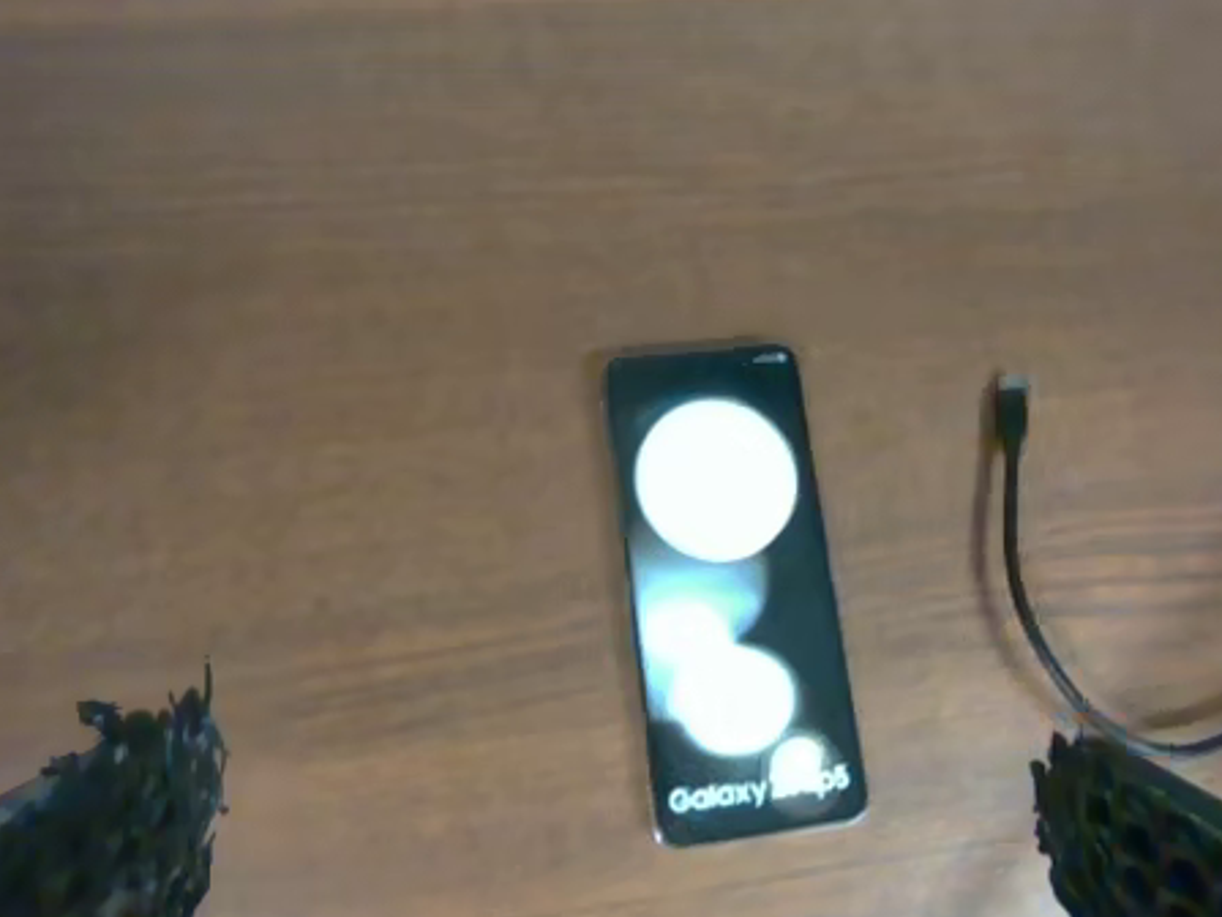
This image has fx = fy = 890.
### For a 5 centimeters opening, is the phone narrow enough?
No.

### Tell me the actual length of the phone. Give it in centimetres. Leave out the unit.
16.4

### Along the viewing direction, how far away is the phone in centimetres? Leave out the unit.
29.5

